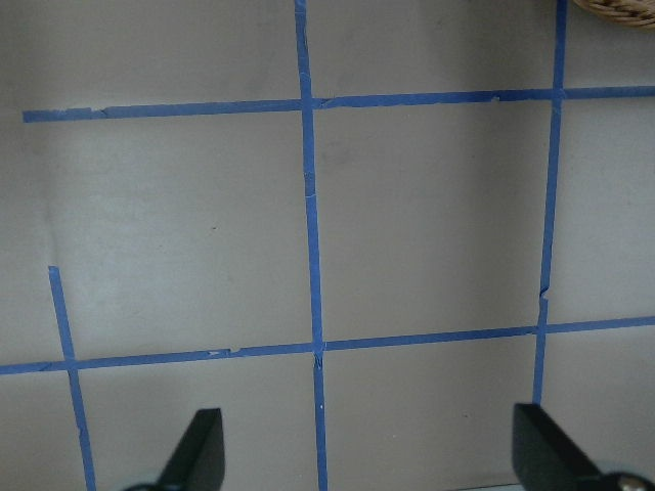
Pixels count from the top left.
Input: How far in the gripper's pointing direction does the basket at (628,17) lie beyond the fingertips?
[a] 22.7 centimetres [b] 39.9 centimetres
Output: a
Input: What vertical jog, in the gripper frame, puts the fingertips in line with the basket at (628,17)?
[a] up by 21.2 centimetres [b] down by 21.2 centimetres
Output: a
